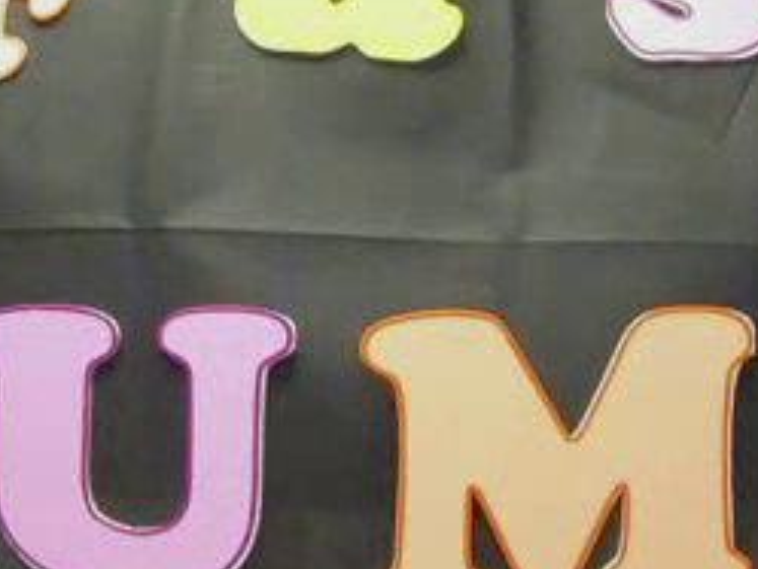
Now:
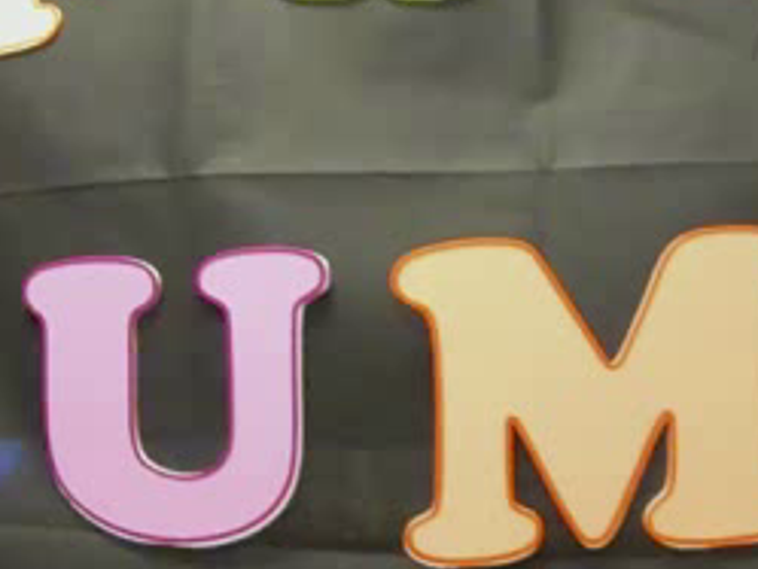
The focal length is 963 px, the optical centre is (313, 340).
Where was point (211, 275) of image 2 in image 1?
[174, 331]
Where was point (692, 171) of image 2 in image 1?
[656, 250]
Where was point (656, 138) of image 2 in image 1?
[622, 215]
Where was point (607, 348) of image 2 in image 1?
[567, 421]
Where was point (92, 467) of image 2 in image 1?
[42, 517]
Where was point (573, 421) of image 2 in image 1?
[531, 490]
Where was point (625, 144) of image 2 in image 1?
[592, 219]
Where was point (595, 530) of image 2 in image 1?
out of view
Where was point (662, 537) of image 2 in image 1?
out of view
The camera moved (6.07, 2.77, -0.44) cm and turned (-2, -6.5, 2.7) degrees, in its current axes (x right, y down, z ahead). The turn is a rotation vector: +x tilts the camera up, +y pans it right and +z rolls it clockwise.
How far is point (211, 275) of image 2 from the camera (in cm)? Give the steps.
Match in image 1: (174, 331)
Lens distortion: too large to triangulate
Depth ≈ 84.8 cm
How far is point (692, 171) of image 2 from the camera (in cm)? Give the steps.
Match in image 1: (656, 250)
Lens distortion: too large to triangulate
Depth ≈ 74.6 cm
